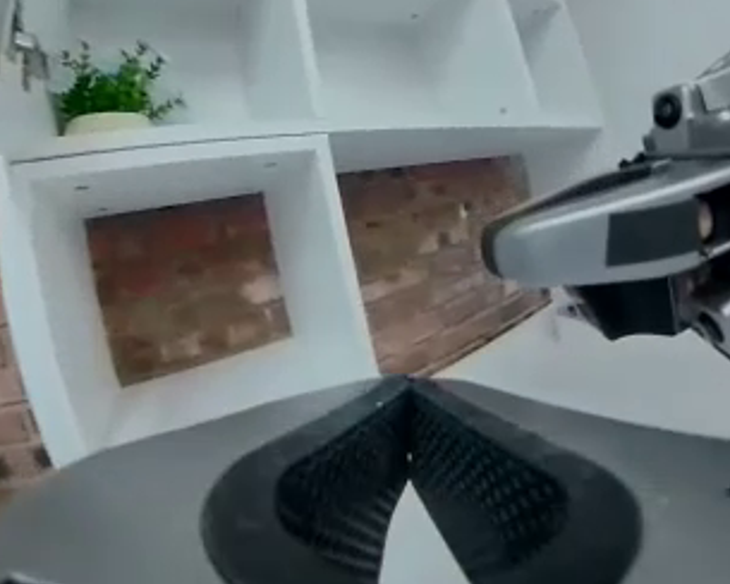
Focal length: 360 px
[request] Which is at a greater distance from the camera, the surface at (259, 187) or the surface at (403, 367)?
[reply] The surface at (403, 367) is further away.
[request] Where in the image can you see the small potted plant?
[reply] (108, 89)
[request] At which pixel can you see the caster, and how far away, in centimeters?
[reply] There isn't a caster in this view.
